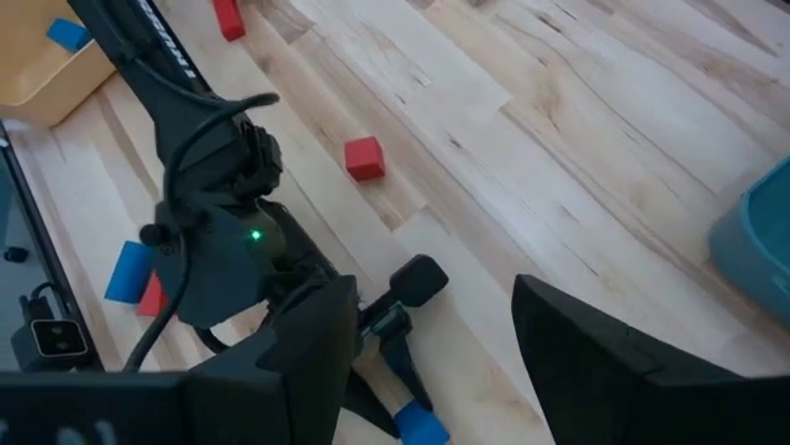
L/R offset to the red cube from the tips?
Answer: Left: 43 mm
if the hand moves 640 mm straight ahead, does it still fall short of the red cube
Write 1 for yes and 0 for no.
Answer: 0
